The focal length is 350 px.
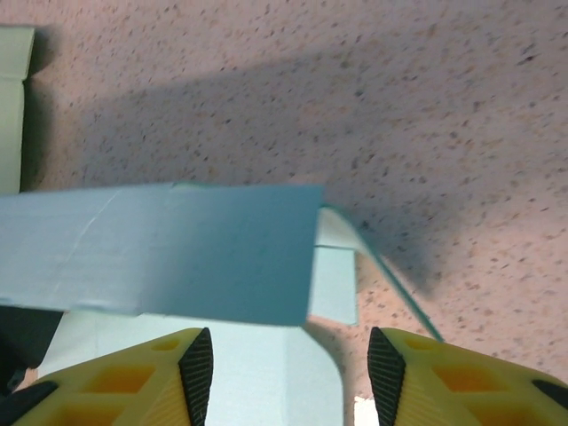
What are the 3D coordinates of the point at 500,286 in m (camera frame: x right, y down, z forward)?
(0.097, 0.031, 0.156)

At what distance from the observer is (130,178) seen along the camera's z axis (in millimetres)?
236

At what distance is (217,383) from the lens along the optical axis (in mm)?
210

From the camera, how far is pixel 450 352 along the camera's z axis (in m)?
0.073

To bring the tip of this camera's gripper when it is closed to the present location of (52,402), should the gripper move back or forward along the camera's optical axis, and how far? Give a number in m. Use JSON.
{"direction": "back", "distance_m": 0.036}

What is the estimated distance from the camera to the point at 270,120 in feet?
0.648

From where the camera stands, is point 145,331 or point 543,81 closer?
point 543,81

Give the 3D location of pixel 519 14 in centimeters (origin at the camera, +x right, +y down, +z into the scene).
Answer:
(10.4, -8.9, 15.2)

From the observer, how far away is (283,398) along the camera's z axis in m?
0.195

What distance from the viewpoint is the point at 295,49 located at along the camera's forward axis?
0.192 m

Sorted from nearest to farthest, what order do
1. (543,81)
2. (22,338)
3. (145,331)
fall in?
(543,81) < (22,338) < (145,331)

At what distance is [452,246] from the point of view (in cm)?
16.3

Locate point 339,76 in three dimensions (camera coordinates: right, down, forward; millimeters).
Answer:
(29, -74, 183)

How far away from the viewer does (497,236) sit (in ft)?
0.512

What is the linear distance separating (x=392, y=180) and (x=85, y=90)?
0.746ft

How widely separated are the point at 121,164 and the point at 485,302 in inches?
9.19

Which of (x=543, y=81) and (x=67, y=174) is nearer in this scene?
(x=543, y=81)

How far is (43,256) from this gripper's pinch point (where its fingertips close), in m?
0.092

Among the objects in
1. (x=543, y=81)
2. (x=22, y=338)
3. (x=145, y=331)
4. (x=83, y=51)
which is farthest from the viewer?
(x=83, y=51)

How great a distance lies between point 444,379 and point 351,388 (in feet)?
0.415

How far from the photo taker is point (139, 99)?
23.3 cm

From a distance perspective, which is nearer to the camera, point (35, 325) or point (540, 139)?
point (540, 139)

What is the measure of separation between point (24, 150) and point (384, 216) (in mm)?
286

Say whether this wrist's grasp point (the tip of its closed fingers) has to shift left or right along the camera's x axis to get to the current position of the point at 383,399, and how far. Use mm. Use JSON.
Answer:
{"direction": "right", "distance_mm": 22}

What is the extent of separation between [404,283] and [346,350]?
47 mm

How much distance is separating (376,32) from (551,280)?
0.142 meters

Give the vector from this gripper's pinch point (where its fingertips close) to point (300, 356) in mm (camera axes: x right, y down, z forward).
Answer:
(7, 42, 97)
